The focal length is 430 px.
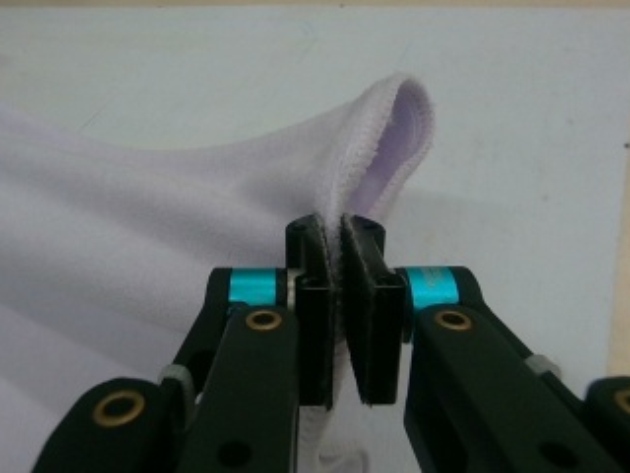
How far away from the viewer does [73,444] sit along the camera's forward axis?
4.7cm

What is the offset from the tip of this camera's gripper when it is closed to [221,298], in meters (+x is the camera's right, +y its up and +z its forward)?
(-0.019, -0.006, -0.031)

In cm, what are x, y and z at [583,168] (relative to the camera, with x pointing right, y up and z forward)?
(12.1, 3.1, 20.1)

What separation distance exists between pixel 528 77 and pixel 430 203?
10.8 centimetres

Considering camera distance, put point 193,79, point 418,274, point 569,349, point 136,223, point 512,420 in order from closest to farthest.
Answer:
1. point 512,420
2. point 418,274
3. point 569,349
4. point 136,223
5. point 193,79

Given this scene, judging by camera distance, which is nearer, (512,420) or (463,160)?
(512,420)

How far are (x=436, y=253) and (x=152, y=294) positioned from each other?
4.61 inches

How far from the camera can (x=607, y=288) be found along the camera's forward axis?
0.165 metres

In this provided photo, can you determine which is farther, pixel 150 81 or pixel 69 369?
pixel 150 81

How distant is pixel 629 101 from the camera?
222 millimetres

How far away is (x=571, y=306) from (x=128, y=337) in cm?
17.9

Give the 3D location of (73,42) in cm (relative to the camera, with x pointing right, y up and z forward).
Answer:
(-24.0, 19.3, 40.7)

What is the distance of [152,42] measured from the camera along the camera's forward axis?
369 mm

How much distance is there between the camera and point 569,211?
0.188 metres

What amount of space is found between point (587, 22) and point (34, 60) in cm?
46.0

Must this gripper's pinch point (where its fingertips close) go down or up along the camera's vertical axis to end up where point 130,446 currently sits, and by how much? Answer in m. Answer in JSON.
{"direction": "down", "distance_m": 0.018}

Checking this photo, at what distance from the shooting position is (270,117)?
0.267 m

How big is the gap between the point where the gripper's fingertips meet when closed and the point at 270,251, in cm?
5.3

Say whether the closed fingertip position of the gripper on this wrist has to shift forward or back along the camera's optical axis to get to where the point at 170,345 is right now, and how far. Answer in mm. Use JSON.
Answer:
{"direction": "forward", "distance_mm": 66}

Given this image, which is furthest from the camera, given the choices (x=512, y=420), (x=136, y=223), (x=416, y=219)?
(x=416, y=219)

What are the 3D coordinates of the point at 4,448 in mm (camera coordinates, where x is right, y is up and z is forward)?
(-125, -85, 164)

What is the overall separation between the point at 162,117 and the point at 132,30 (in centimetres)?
16.7

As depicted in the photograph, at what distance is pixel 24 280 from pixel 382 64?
0.814ft

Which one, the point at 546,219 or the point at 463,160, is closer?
the point at 546,219

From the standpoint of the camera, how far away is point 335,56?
0.973 feet

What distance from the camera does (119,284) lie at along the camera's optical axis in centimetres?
16.5

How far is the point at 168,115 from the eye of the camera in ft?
0.952
